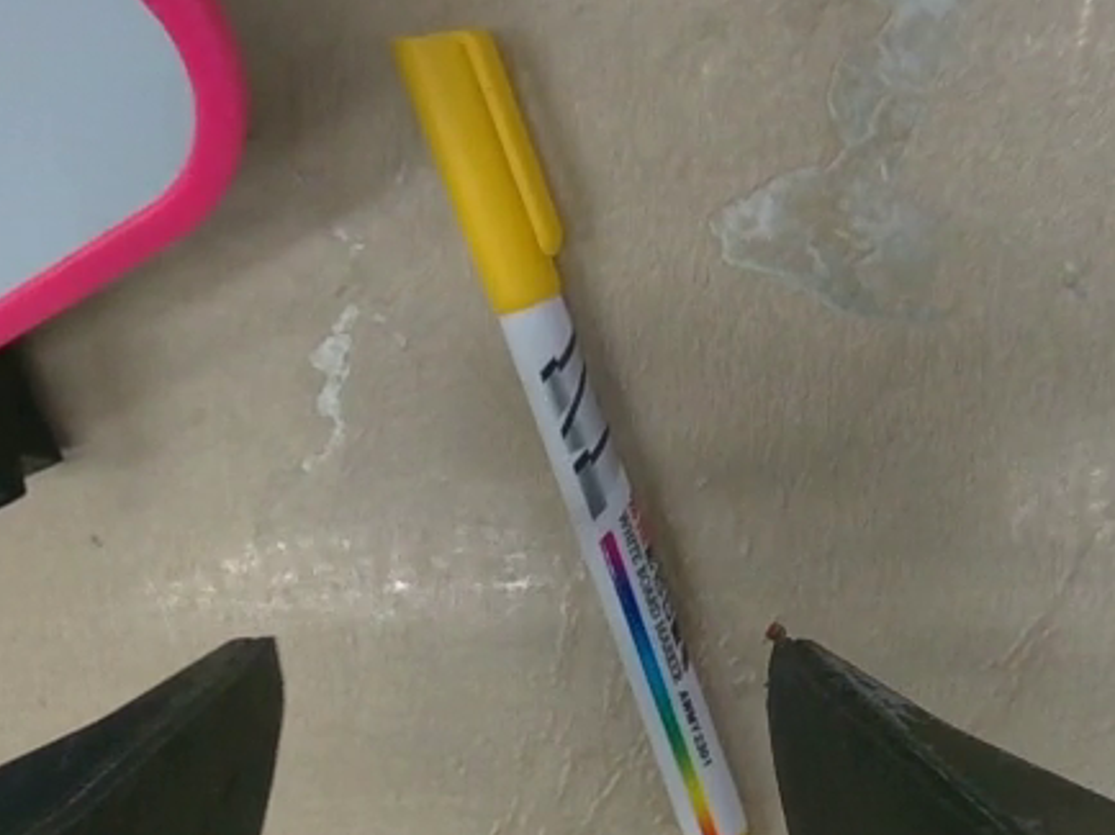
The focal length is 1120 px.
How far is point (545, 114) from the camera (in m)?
0.162
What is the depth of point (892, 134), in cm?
15.1
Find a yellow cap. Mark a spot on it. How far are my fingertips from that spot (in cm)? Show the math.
Where the fingertips would meet: at (520, 675), depth ~ 14.8 cm
Yellow cap: at (448, 62), depth ~ 15.2 cm
Forward = object depth - fingertip depth = 15.2 - 14.8 = 0.4 cm
Right of the fingertips ~ -1.0 cm
Down from the fingertips ~ -8.3 cm
Distance = sqrt(forward**2 + right**2 + down**2) = sqrt(0.4**2 + (-1.0)**2 + (-8.3)**2) = 8.4 cm
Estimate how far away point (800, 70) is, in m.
0.152
